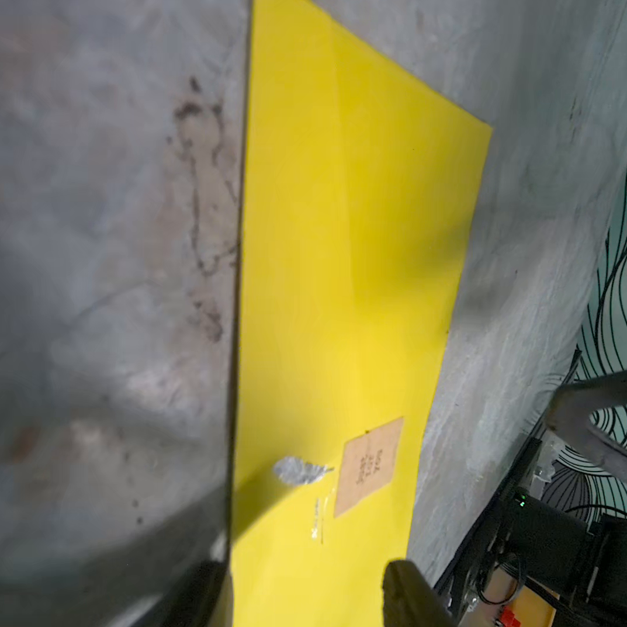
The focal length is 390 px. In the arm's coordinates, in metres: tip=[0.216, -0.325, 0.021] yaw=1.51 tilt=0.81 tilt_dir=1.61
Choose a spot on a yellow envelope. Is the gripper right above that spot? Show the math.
Yellow envelope: pixel (365, 153)
Going straight down, the gripper lands at: (258, 534)
Offset right in the image ≈ 0.038 m
Offset up in the image ≈ 0.088 m
Image right, in the arm's axes = (cos(yaw), sin(yaw)) = (cos(1.51), sin(1.51)) = (0.061, 0.998)
Image up, in the arm's axes = (-sin(yaw), cos(yaw)) = (-0.998, 0.061)
Move = offset right × image right + offset up × image up = 0.038 × (0.061, 0.998) + 0.088 × (-0.998, 0.061) = (-0.086, 0.043) m
Target = tip + move = (0.216, -0.325) + (-0.086, 0.043) = (0.130, -0.282) m
Distance to move = √((-0.086)² + 0.043²) = 0.096 m
Lined up (within 0.02 m)? 0.096 ≥ 0.02, so no
